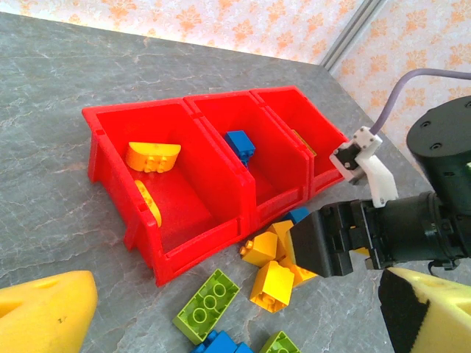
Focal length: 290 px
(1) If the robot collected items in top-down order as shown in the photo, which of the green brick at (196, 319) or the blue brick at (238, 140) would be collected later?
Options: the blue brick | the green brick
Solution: the green brick
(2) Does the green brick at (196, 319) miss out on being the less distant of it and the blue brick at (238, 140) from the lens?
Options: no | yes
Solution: no
